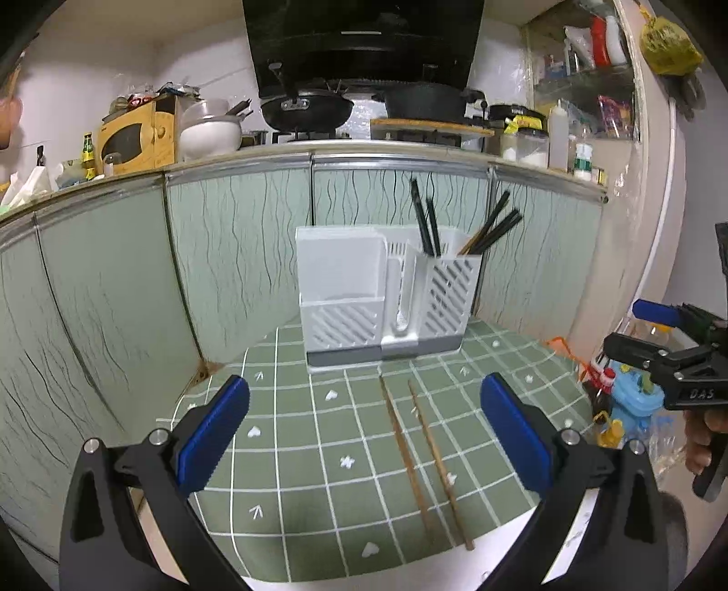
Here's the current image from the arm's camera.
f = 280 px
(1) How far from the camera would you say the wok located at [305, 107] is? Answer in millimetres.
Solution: Approximately 685 millimetres
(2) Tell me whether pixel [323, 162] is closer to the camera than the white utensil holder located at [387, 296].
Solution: No
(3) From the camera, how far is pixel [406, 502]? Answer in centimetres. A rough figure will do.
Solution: Approximately 21 centimetres
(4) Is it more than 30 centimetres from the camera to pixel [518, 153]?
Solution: Yes
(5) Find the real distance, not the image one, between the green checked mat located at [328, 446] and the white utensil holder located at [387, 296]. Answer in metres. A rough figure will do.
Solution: Approximately 0.19 metres
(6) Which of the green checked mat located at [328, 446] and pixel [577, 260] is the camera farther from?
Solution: Pixel [577, 260]
